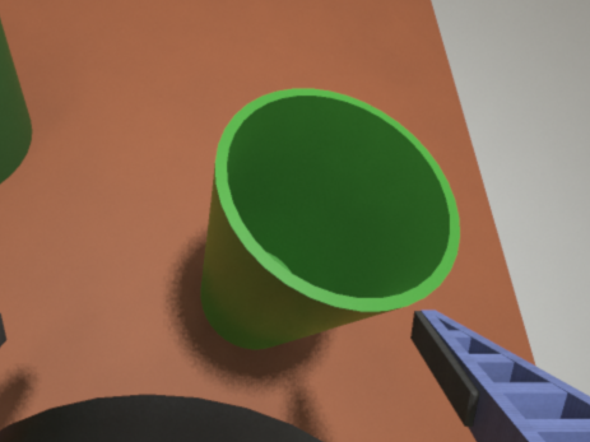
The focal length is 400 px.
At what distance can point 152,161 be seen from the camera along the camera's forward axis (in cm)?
20.4

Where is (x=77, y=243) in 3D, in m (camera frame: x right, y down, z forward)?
(-0.099, 0.010, 0.171)

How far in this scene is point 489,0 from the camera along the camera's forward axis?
206.5 cm

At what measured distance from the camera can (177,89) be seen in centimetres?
23.4

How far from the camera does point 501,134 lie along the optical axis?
1527 mm

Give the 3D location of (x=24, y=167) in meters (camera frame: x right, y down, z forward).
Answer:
(-0.131, -0.026, 0.178)

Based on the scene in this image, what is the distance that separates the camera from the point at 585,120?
1765mm

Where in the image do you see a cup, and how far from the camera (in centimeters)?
(320, 219), 16.9 centimeters

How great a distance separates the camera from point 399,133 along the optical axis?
0.426 ft

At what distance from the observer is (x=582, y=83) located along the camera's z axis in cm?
192.3

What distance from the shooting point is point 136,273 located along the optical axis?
17.5cm
